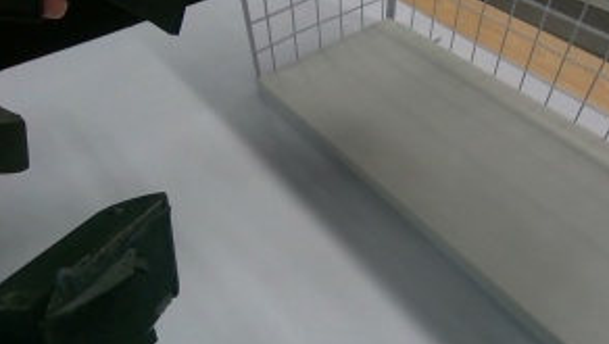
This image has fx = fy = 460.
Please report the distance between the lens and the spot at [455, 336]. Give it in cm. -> Roughly 24.1 centimetres
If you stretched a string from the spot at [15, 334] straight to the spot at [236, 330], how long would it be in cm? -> Roughly 21.6 centimetres
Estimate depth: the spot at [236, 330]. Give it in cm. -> Roughly 25.9 centimetres
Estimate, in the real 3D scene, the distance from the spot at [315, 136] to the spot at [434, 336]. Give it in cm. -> Roughly 17.1 centimetres
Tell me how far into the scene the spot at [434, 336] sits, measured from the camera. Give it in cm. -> Roughly 24.2 centimetres
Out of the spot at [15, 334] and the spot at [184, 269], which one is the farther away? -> The spot at [184, 269]
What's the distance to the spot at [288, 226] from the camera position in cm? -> Roughly 30.3 centimetres
